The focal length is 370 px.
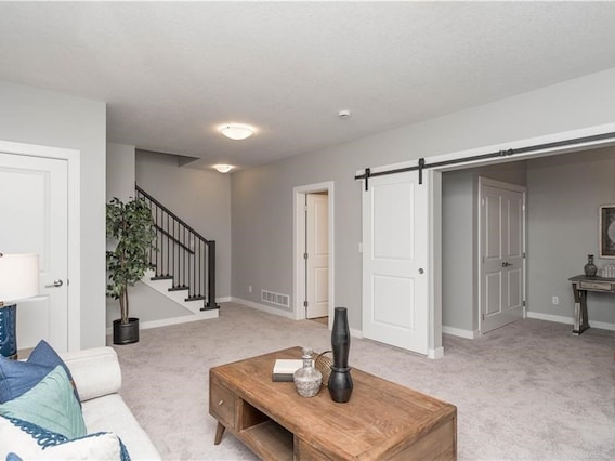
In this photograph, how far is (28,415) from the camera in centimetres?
116

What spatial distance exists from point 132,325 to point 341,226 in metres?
2.94

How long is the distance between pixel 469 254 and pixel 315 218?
2.36 metres

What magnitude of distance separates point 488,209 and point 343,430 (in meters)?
4.49

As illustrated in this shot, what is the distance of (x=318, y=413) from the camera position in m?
1.77

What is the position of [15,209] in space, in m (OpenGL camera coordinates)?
(-2.46, 0.18, -3.07)

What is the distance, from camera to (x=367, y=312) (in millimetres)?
4704

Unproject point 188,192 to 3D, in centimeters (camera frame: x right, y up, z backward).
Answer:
(-222, 72, -691)

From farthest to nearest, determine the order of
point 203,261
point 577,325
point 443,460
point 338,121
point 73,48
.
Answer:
point 203,261
point 577,325
point 338,121
point 73,48
point 443,460

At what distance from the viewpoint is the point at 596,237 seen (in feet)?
18.2

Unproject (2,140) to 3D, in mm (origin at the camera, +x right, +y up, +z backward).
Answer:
(-2499, 741, -2982)

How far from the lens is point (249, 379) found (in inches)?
85.9

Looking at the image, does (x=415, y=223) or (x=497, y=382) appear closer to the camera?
(x=497, y=382)

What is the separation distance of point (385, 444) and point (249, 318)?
4564 mm

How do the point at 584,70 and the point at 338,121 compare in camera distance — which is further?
the point at 338,121

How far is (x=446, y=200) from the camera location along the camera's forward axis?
521cm

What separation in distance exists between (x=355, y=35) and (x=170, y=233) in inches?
203

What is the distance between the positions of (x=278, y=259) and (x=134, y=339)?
2.54 meters

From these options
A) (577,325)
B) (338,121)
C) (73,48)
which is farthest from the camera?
(577,325)

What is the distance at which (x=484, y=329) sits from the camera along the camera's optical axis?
16.7 feet

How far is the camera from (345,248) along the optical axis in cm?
505

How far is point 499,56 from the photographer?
8.75 feet

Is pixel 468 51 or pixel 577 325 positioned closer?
pixel 468 51
